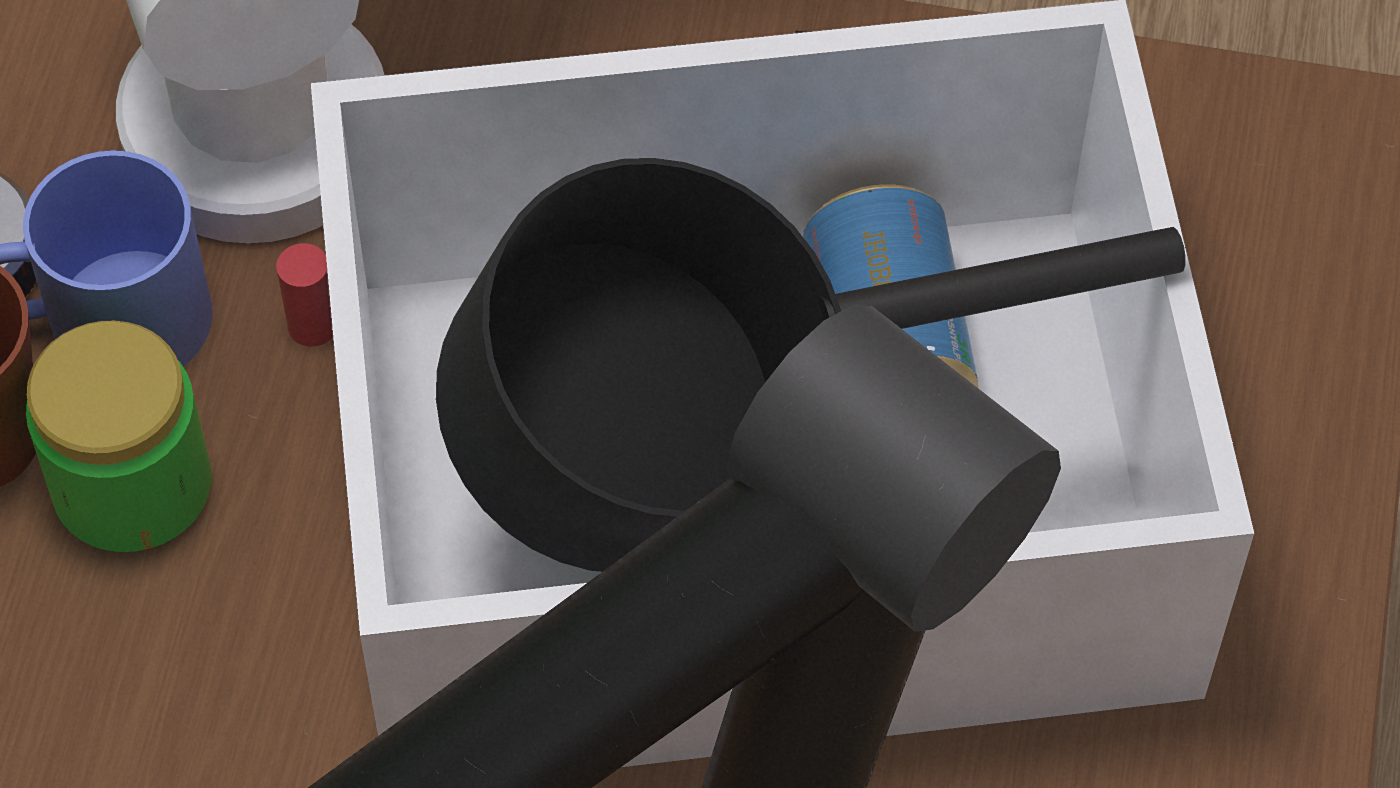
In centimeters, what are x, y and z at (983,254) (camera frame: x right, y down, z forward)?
(14.9, -7.3, 180.9)

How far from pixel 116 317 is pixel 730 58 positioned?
13.12 inches

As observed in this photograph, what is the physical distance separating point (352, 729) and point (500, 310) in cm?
22.6

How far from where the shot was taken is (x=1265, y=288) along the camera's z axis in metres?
1.803

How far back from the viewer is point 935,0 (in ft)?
8.694

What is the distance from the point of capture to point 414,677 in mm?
1549

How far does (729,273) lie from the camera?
5.312ft

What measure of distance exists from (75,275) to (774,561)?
778 millimetres

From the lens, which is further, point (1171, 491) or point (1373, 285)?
point (1373, 285)

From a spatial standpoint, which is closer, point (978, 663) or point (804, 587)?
point (804, 587)

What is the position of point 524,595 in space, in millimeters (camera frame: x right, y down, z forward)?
(-78, 89, 1517)

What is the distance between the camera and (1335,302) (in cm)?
179.8

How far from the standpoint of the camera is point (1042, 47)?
168.9cm

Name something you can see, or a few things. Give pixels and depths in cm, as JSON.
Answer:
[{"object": "jar", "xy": [118, 436], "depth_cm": 163.7}]

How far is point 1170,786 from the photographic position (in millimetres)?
1657

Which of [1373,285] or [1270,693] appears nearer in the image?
[1270,693]

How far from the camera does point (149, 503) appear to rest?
5.507 ft

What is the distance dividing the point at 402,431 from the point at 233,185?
6.37 inches
